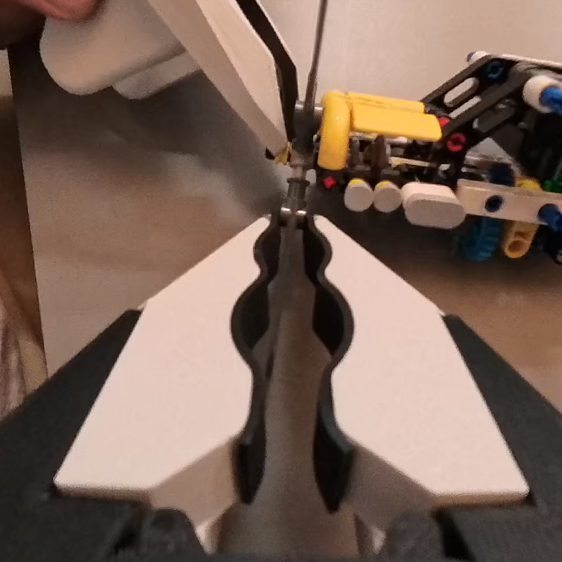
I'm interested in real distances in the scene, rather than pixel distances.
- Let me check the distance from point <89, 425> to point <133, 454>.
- 0.009 m.
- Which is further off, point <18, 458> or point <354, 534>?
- Point <354, 534>.
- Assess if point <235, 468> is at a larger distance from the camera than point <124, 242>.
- No.
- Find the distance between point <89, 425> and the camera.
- 0.074 m.
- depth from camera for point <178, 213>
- 0.178 m.
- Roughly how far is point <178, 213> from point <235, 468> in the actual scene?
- 0.122 m.
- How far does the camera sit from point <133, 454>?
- 0.070 m.
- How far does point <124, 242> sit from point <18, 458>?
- 0.115 m.
